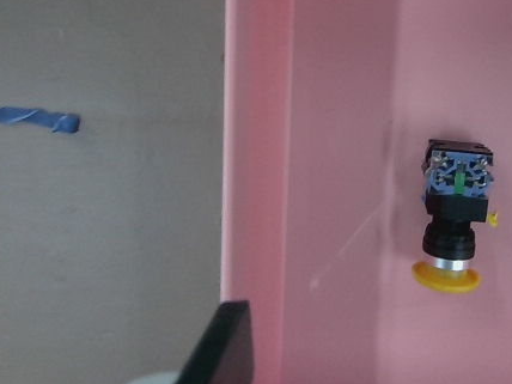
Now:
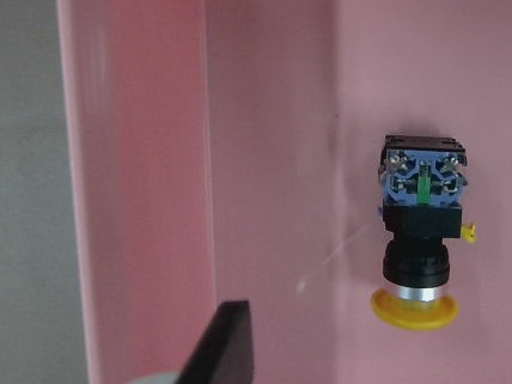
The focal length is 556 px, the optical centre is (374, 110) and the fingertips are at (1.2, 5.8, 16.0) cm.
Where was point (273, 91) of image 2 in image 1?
[342, 100]
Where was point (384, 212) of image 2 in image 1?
[427, 199]
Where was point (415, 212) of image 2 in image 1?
[452, 200]
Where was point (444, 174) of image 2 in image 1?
[476, 171]
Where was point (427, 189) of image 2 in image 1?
[462, 183]
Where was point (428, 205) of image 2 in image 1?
[462, 195]
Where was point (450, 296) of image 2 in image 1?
[474, 269]
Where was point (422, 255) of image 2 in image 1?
[455, 234]
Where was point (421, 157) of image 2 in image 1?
[459, 157]
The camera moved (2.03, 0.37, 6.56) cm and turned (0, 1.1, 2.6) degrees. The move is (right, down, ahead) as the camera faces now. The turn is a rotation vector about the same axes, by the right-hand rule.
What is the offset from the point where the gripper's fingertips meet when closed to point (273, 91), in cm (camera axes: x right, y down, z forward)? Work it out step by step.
Match in image 1: (342, 100)
Lens distortion: small
With the camera's turn undone = (342, 100) rotated by (0, -1.1, -2.6) degrees = (331, 102)
Parallax in x = 331 - 273 = 58 px
Pixels from centre = 331 - 374 = -43 px
Depth = (focal length * move right - pixels from centre * move ahead) / parallax = (556 * 2.03 - (-43) * 6.56) / 58 = (1128.68 - (-282.08)) / 58 = 1410.76 / 58 = 24.3 cm
Right of the camera = (x - centre x) * depth / focal length = (273 - 374) * 24.3 / 556 = -4.4 cm
Down from the camera = (y - centre y) * depth / focal length = (91 - 110) * 24.3 / 556 = -0.8 cm
From the fingertips = (right, down, depth) - fingertips = (-4.4, -0.8, 24.3) - (1.2, 5.8, 16.0) = (-5.6, -6.6, 8.3) cm
Between the fingers? no
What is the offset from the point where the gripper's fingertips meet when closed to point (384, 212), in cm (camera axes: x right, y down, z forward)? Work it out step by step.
Match in image 1: (427, 199)
Lens distortion: small
With the camera's turn undone = (427, 199) rotated by (0, -1.1, -2.6) degrees = (420, 197)
Parallax in x = 420 - 384 = 36 px
Pixels from centre = 420 - 374 = 46 px
Depth = (focal length * move right - pixels from centre * move ahead) / parallax = (556 * 2.03 - 46 * 6.56) / 36 = (1128.68 - 301.76) / 36 = 826.92 / 36 = 23.0 cm
Right of the camera = (x - centre x) * depth / focal length = (384 - 374) * 23.0 / 556 = 0.4 cm
Down from the camera = (y - centre y) * depth / focal length = (212 - 110) * 23.0 / 556 = 4.2 cm
From the fingertips = (right, down, depth) - fingertips = (0.4, 4.2, 23.0) - (1.2, 5.8, 16.0) = (-0.8, -1.6, 7.0) cm
Between the fingers? no
